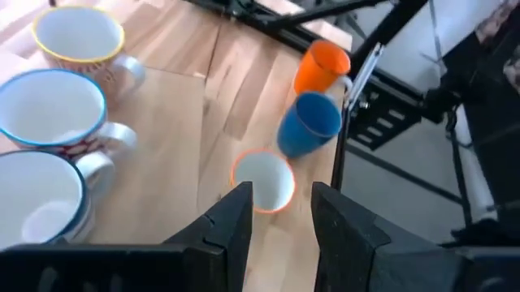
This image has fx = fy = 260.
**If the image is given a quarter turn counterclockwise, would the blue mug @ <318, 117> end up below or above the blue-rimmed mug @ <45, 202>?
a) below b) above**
b)

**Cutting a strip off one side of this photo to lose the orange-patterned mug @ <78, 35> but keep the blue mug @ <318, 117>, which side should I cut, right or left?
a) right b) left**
b)

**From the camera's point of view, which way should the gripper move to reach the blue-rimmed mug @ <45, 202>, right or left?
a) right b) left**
b)

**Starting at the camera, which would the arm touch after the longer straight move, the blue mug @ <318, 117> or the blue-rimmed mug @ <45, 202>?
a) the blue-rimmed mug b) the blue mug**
b)

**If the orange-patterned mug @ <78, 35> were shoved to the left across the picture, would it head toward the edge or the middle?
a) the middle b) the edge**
b)

